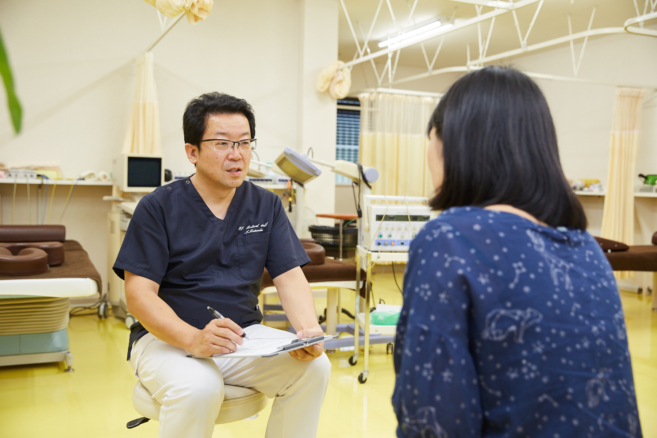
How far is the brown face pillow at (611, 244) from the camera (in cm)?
405.9
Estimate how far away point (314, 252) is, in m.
2.986
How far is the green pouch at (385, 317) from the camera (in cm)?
283.6
